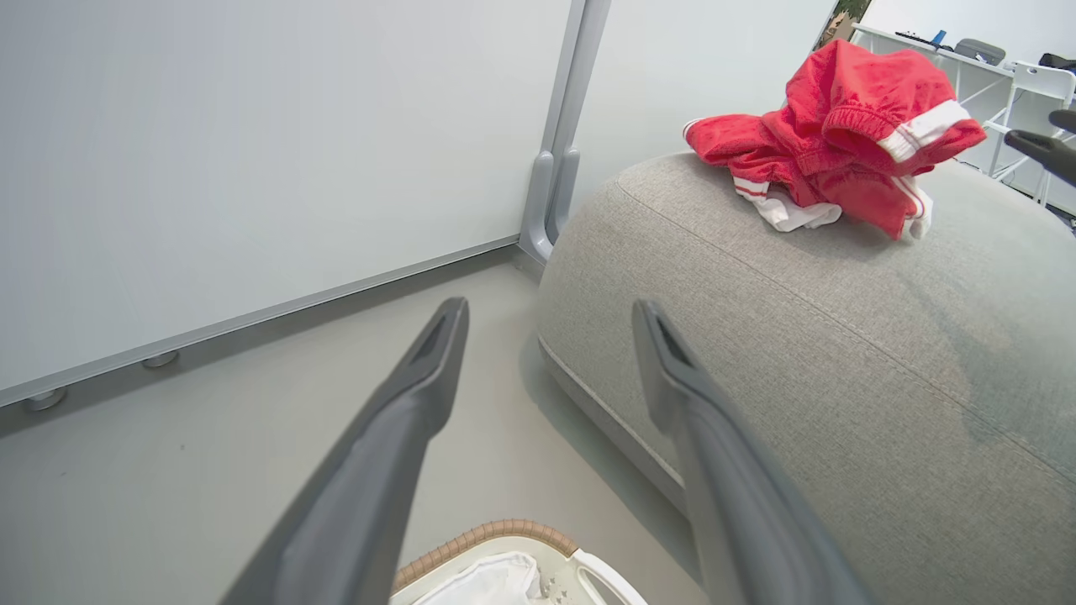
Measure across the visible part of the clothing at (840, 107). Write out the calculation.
True size ≈ 12.7 cm
Edge pixels: (818, 203), (855, 46)
Size in pixels = √((855 − 818)² + (203 − 46)²) = 161 px
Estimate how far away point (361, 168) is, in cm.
49.5
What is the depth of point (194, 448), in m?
0.435
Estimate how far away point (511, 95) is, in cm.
58.3
